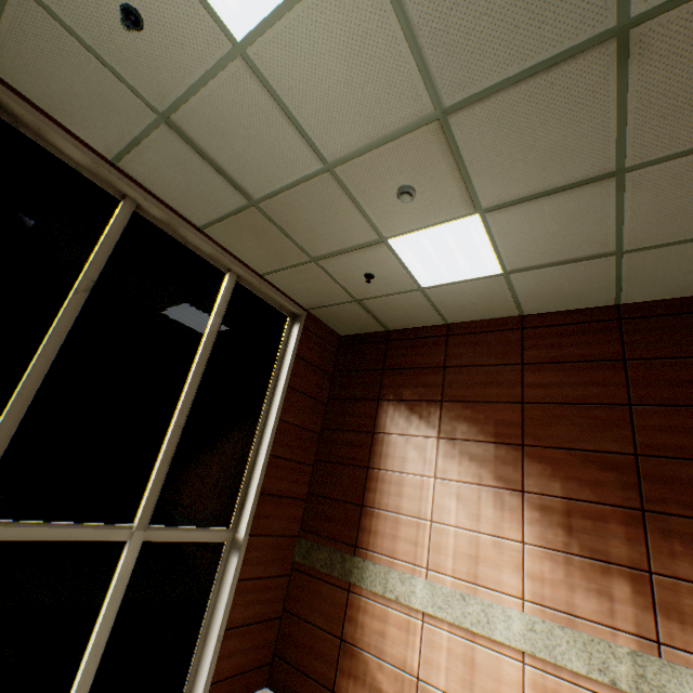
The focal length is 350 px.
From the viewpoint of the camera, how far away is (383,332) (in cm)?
581

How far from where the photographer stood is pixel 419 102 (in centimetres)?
238

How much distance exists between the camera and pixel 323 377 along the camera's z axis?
19.2 feet

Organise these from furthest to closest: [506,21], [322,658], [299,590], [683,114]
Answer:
[299,590], [322,658], [683,114], [506,21]

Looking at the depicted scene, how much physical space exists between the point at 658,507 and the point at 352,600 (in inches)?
136

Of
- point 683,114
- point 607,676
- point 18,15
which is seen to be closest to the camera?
point 683,114

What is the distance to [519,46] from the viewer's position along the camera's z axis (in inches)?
78.7

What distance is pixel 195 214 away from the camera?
3938mm

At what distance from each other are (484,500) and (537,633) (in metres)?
1.19

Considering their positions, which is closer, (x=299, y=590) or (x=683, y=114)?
(x=683, y=114)

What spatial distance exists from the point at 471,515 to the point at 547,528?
76 cm

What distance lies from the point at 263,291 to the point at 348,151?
8.75 feet

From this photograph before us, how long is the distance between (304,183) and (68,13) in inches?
72.8

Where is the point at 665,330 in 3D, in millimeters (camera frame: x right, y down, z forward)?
(3377, -166, 3670)

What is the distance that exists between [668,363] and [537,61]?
322 cm

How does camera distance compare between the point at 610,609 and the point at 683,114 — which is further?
the point at 610,609

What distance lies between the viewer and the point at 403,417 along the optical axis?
4.97 m

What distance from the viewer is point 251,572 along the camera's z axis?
4.42m

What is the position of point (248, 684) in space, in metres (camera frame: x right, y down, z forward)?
(-1.21, 4.17, 4.27)

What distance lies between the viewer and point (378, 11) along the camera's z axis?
6.48 ft

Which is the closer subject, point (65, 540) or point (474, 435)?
point (65, 540)

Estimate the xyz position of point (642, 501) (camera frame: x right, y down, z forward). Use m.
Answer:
(2.76, 1.45, 3.23)

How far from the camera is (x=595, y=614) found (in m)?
3.11
